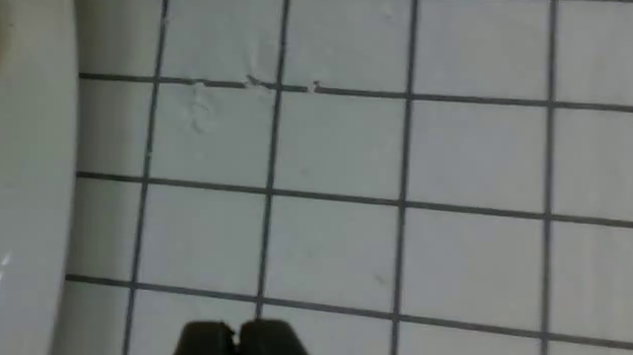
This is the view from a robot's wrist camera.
Distance, the surface at column 380, row 97 to the surface at column 594, row 82, in cm?
=> 7.1 cm
How far does the camera sit from the surface at column 443, row 264, in cm?
=> 32.0 cm
What's the depth of the surface at column 577, row 339 in this frame, in cm?
=> 31.2 cm
How far is the surface at column 302, row 269 to the surface at column 577, row 339, in cm?
=> 9.1 cm
How far is the surface at column 164, row 300 from me, looking through this camera, in cm?
=> 32.7 cm
Looking at this photo, what's the depth of the surface at column 302, row 269, in cm?
=> 32.4 cm
I want to know how far the surface at column 380, row 97 is from the camera. (in cm)
=> 33.3 cm
